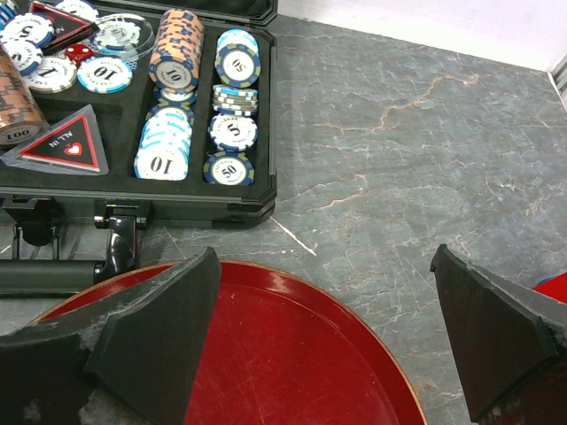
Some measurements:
Operator: right or left: where does the red tray at (299, 367) have to go to get to the poker chip case at (187, 203)?
Robot: Left.
Operator: Picture-wise, does getting the red tray at (299, 367) to the poker chip case at (187, 203) require moving it down or up?
Robot: Up.
